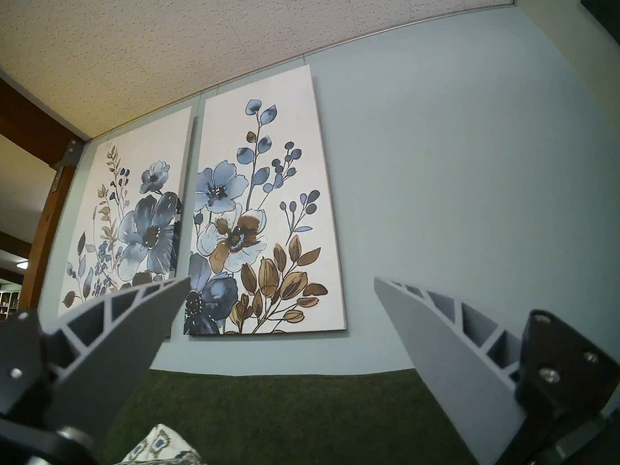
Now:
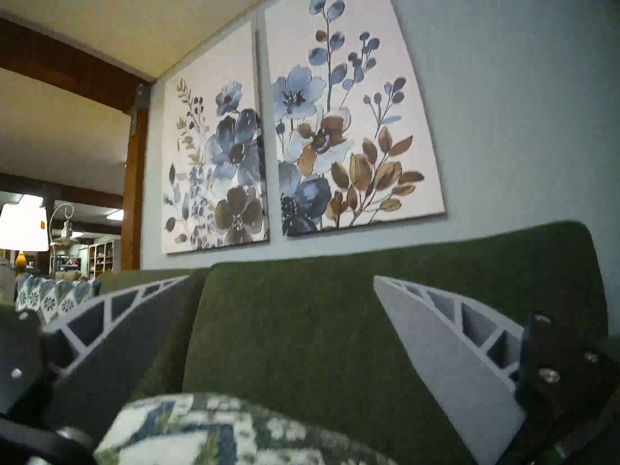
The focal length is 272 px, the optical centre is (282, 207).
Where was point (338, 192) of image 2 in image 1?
[245, 295]
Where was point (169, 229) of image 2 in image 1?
[66, 304]
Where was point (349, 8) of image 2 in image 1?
[280, 116]
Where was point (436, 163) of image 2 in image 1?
[340, 278]
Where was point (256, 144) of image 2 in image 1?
[172, 230]
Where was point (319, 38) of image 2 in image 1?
[249, 139]
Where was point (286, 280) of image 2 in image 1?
[165, 402]
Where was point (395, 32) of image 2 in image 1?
[317, 147]
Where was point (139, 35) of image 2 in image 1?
[81, 94]
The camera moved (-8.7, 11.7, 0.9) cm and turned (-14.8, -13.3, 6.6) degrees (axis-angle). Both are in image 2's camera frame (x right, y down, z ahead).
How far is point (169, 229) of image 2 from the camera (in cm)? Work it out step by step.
Match in image 1: (66, 304)
Lens distortion: too large to triangulate
Depth by eye ≈ 162.5 cm
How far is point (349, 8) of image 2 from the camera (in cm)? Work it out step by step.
Match in image 1: (280, 116)
Lens distortion: too large to triangulate
Depth by eye ≈ 106.3 cm
